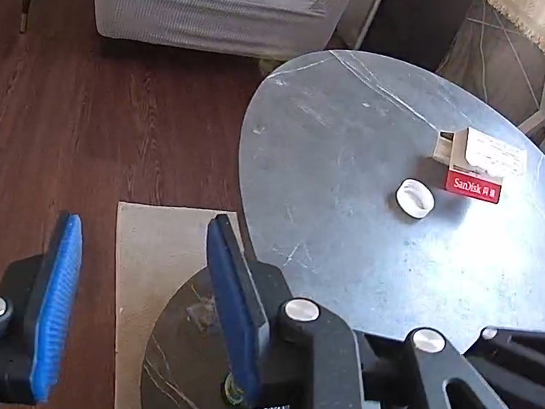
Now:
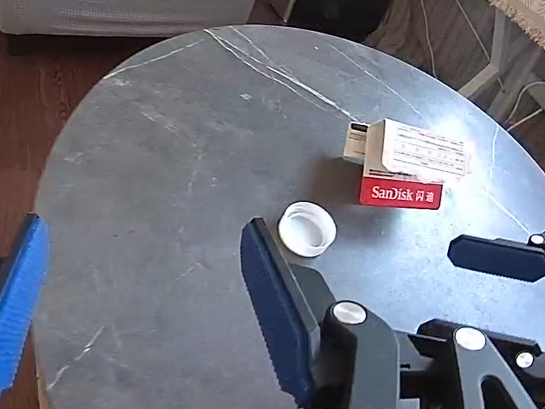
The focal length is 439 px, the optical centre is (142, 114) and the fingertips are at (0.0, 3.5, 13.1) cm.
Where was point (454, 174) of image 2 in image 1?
[512, 173]
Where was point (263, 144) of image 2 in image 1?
[381, 139]
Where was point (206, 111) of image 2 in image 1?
[343, 111]
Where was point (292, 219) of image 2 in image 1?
[404, 192]
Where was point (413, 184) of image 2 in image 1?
[481, 181]
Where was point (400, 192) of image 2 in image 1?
[472, 185]
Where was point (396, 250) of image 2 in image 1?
[466, 230]
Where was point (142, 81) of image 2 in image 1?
[294, 83]
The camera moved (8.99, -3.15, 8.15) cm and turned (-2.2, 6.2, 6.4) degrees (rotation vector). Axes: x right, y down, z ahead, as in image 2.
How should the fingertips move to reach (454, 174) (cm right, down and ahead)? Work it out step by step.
In image 1: (512, 173)
Lens distortion: too large to triangulate
Depth by eye ≈ 22.2 cm
Right of the camera ≈ 19.6 cm
Down from the camera ≈ 3.8 cm
From the fingertips = (right, down, depth) - fingertips = (19.6, 3.8, 22.2) - (0.0, 3.5, 13.1) = (19.6, 0.3, 9.1) cm
Would closing now pinch that exact spot? no
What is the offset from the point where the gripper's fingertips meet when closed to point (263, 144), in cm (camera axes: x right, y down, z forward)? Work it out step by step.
In image 1: (381, 139)
Lens distortion: too large to triangulate
Depth by eye ≈ 27.6 cm
Right of the camera ≈ 7.9 cm
Down from the camera ≈ 2.0 cm
From the fingertips = (right, down, depth) - fingertips = (7.9, 2.0, 27.6) - (0.0, 3.5, 13.1) = (7.9, -1.5, 14.5) cm
Would closing now pinch that exact spot? no
